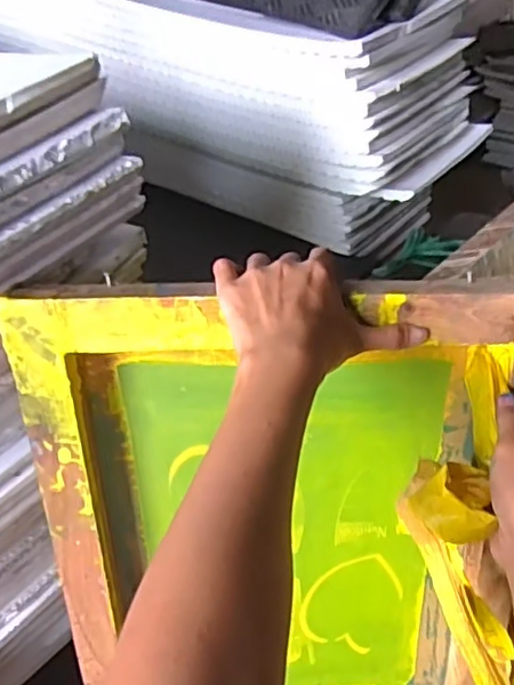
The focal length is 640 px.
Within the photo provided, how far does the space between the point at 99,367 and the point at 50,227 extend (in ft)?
0.317

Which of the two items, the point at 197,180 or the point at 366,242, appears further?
the point at 197,180

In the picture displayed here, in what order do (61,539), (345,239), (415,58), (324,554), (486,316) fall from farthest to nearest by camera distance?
1. (345,239)
2. (415,58)
3. (324,554)
4. (61,539)
5. (486,316)

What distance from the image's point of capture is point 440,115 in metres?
0.788

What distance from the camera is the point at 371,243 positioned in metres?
0.867

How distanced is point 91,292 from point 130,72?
55.7 centimetres

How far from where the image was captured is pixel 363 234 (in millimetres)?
812

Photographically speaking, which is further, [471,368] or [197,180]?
[197,180]

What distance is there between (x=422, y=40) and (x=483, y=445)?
501 mm

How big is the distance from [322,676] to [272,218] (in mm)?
573

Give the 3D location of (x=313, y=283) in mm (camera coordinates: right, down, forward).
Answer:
(36, -32, 398)

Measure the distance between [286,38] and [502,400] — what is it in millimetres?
473

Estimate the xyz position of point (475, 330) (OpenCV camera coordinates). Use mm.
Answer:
(150, -5, 430)

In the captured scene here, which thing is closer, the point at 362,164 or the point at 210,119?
the point at 362,164

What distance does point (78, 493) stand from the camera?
1.513ft

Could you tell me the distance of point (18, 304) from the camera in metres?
0.421

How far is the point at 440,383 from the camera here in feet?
1.579

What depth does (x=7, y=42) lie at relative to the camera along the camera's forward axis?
1.076 meters

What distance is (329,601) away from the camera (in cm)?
54.6

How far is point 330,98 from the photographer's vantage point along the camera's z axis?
72.0 centimetres

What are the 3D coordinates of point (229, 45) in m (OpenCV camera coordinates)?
(-0.025, -0.313, 0.778)

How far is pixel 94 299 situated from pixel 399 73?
451 mm

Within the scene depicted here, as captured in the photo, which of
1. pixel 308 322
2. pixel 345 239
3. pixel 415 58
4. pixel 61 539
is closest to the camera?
pixel 308 322
